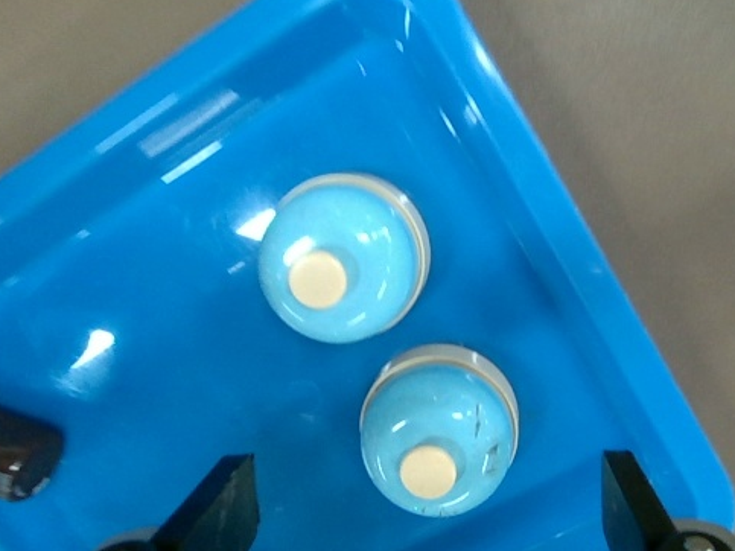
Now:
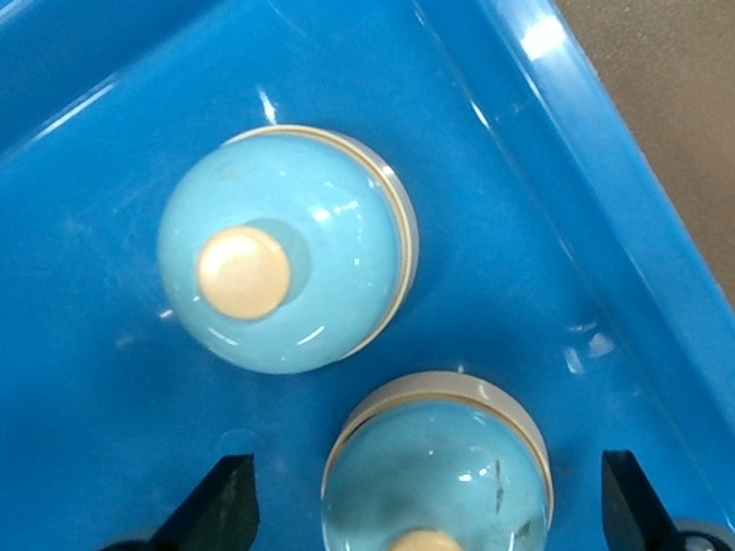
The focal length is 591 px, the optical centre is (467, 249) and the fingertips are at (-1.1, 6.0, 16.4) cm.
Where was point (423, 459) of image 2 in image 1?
[429, 401]
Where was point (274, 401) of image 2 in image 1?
[330, 361]
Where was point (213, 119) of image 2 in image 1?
[291, 166]
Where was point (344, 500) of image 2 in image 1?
[376, 427]
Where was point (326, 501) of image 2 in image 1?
[363, 429]
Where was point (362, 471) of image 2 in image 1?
[388, 408]
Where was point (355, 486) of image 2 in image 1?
[383, 418]
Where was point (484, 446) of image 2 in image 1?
[470, 395]
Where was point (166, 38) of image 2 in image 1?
[259, 113]
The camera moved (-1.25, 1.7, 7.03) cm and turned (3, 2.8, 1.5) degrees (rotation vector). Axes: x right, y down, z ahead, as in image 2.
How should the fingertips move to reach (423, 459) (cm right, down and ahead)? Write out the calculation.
In image 1: (429, 401)
Lens distortion: small
With the camera's turn undone = (429, 401) rotated by (-3, -2.8, -1.5) degrees = (404, 437)
Disparity in y = 437 − 459 = -22 px
Pixels from centre = 437 − 249 = 188 px
Depth = (focal length × move down − pixels from centre × move ahead) / disparity = (591 × 1.7 − 188 × 7.03) / (-22) = (1004.7 − 1321.64) / (-22) = -316.94 / (-22) = 14.4 cm
Right of the camera = (x − centre x) × depth / focal length = (423 − 467) × 14.4 / 591 = -1.1 cm
Down from the camera = (y − centre y) × depth / focal length = (459 − 249) × 14.4 / 591 = 5.1 cm
Offset = (right, down, depth) − fingertips = (-1.1, 5.1, 14.4) − (-1.1, 6.0, 16.4) = (0.0, -0.9, -2.0) cm
Is that point where the fingertips would close? maybe
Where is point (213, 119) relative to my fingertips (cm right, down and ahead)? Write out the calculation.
In image 1: (291, 166)
Lens distortion: small
With the camera's turn undone = (291, 166) rotated by (-3, -2.8, -1.5) degrees = (258, 201)
Disparity in y = 201 − 119 = 82 px
Pixels from centre = 201 − 249 = -48 px
Depth = (focal length × move down − pixels from centre × move ahead) / disparity = (591 × 1.7 − (-48) × 7.03) / 82 = (1004.7 − (-337.44)) / 82 = 1342.14 / 82 = 16.4 cm
Right of the camera = (x − centre x) × depth / focal length = (213 − 467) × 16.4 / 591 = -7.0 cm
Down from the camera = (y − centre y) × depth / focal length = (119 − 249) × 16.4 / 591 = -3.6 cm
Offset = (right, down, depth) − fingertips = (-7.0, -3.6, 16.4) − (-1.1, 6.0, 16.4) = (-5.9, -9.6, 0.0) cm
Is that point where the fingertips would close? no
